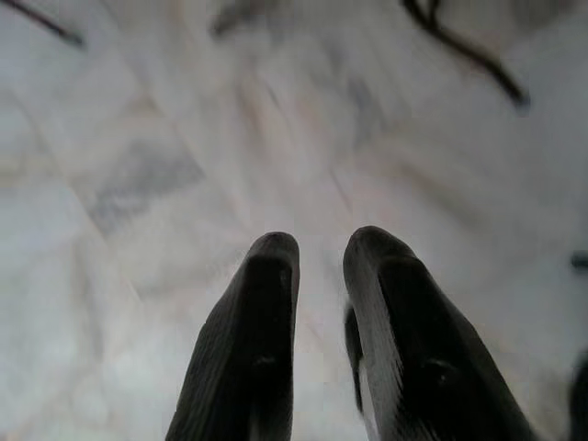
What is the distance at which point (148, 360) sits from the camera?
718 millimetres

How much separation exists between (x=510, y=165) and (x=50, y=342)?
3.401ft

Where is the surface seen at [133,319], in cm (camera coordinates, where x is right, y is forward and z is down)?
(-32.5, 74.3, 19.3)

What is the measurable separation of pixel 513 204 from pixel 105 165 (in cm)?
88.4

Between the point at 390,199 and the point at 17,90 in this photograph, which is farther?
the point at 17,90

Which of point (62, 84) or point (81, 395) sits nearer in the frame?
point (81, 395)

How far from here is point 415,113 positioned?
30.78 inches

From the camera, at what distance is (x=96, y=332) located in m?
0.757

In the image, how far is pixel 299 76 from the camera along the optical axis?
0.797 metres

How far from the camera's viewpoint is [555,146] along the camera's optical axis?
31.23 inches

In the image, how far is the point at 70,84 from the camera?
874mm

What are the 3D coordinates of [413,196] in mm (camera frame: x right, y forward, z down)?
(239, 765, -54)

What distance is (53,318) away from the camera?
784 mm

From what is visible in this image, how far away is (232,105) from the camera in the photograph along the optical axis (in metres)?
0.800

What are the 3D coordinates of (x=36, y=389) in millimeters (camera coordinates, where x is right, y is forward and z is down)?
(-534, 764, 341)

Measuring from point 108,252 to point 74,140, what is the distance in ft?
0.915

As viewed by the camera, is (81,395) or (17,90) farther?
(17,90)

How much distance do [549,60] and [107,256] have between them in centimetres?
103.2

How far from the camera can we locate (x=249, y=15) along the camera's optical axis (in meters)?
0.838

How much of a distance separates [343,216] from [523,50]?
542 millimetres

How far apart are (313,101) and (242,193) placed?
0.805 feet
